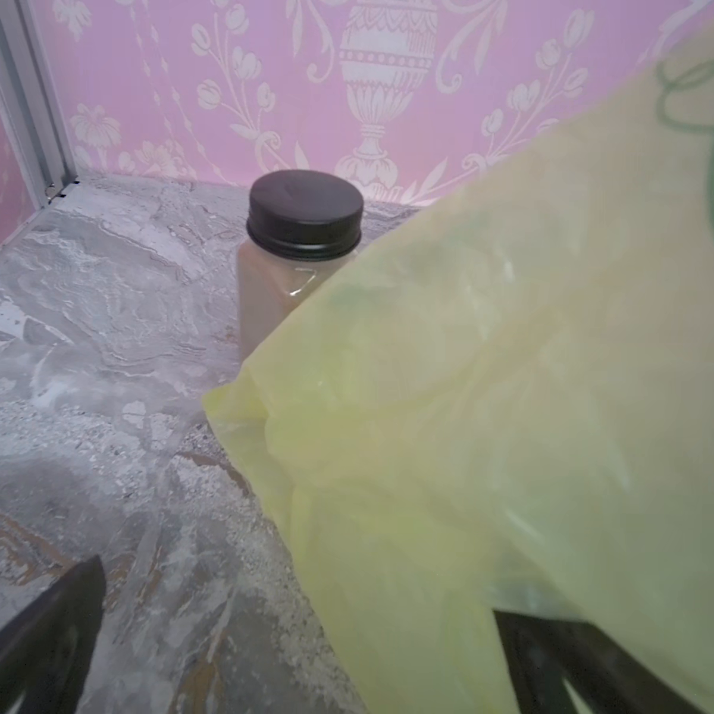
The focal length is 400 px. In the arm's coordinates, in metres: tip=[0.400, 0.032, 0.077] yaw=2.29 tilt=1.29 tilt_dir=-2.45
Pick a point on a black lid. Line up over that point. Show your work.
Black lid: at (304, 221)
Going straight down, the gripper lands at: (277, 658)
Offset right in the picture ≈ 0.000 m
Offset up in the picture ≈ 0.094 m
Picture right, in the arm's axes = (cos(yaw), sin(yaw)) = (cos(2.29), sin(2.29)) = (-0.659, 0.752)
Picture up, in the arm's axes = (-sin(yaw), cos(yaw)) = (-0.752, -0.659)
Move = offset right × picture right + offset up × picture up = 0.000 × (-0.659, 0.752) + 0.094 × (-0.752, -0.659) = (-0.071, -0.062) m
New position = tip + move = (0.400, 0.032) + (-0.071, -0.062) = (0.329, -0.030) m
Distance to move = √((-0.071)² + (-0.062)²) = 0.094 m
Lined up already (within 0.02 m)? 0.094 ≥ 0.02, so no
